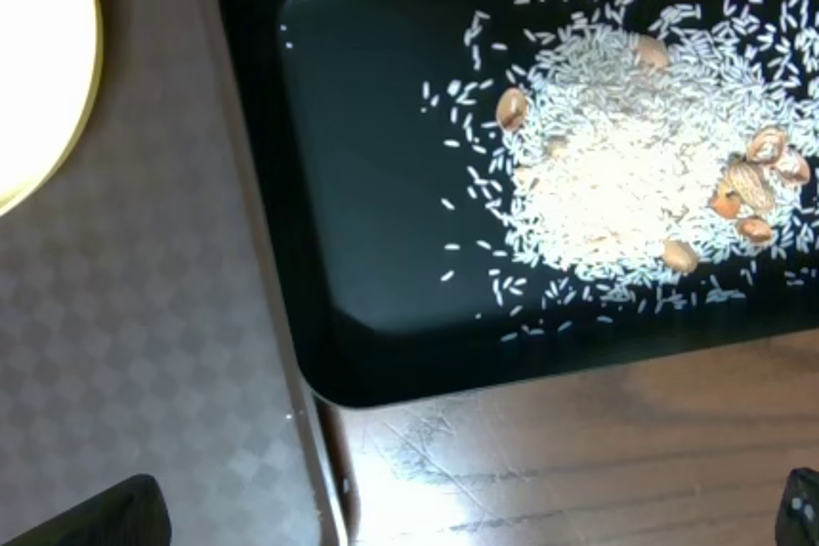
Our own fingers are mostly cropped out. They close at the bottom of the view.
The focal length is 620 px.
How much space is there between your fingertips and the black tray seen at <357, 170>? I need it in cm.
20.7
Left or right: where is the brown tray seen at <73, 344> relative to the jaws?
left
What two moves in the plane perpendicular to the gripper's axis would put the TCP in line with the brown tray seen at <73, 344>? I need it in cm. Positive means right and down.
[-18.0, 6.6]
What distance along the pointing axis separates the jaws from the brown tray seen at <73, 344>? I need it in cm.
17.8
